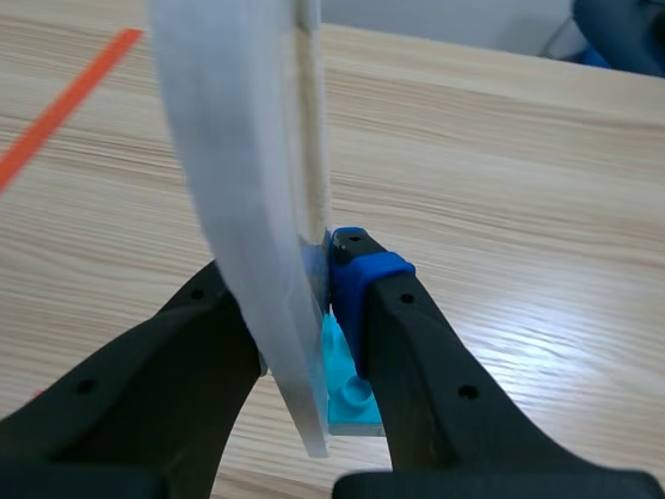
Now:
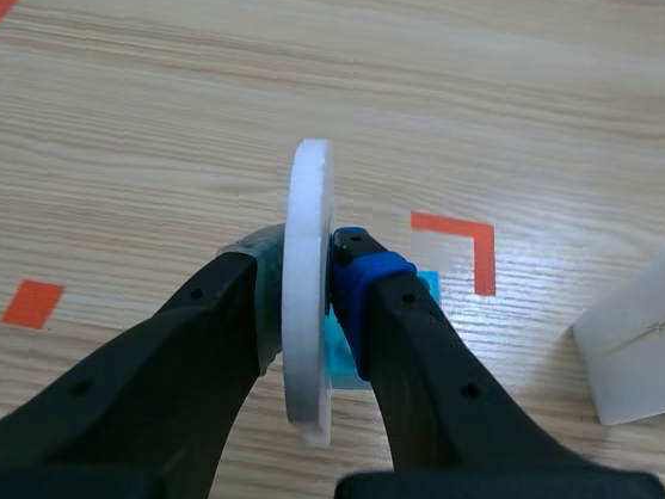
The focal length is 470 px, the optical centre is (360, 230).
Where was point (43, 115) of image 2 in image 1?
[71, 230]
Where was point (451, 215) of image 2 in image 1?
hidden
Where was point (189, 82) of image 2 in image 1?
hidden
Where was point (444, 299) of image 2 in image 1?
hidden
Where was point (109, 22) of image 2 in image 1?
[137, 142]
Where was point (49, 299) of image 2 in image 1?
hidden
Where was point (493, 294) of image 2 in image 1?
hidden
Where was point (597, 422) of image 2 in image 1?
out of view
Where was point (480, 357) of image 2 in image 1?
hidden
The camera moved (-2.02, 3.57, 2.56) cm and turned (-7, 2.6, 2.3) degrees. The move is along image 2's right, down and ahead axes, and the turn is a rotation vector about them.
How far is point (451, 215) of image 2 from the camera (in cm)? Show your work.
Same point in image 1: hidden, so can't triangulate
Depth ≈ 24.6 cm
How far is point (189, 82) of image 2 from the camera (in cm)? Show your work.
Same point in image 1: hidden, so can't triangulate
Depth ≈ 27.2 cm
